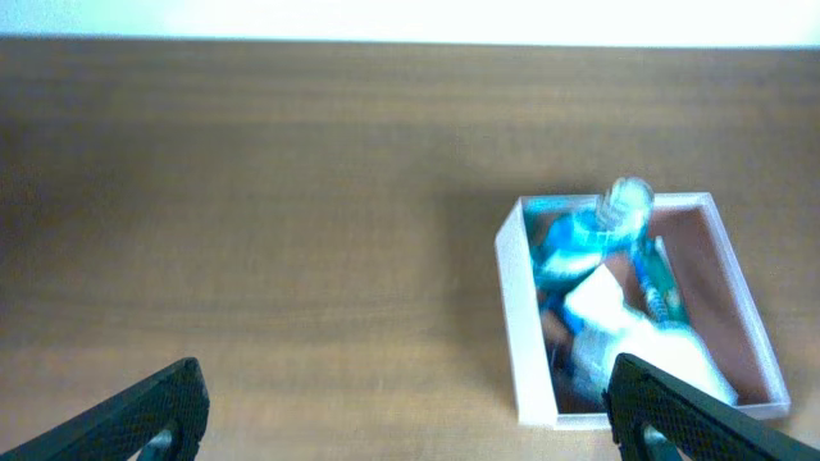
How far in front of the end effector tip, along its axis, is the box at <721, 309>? 24.4 centimetres
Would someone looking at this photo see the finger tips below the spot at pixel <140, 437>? no
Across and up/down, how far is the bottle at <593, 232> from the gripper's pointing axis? 14.6 centimetres to the right and 7.4 centimetres down
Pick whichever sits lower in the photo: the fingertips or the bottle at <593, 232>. the fingertips
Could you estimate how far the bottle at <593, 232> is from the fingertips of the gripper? 27.9 centimetres
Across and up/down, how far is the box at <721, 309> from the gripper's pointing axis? 29.1 centimetres to the right and 16.3 centimetres down
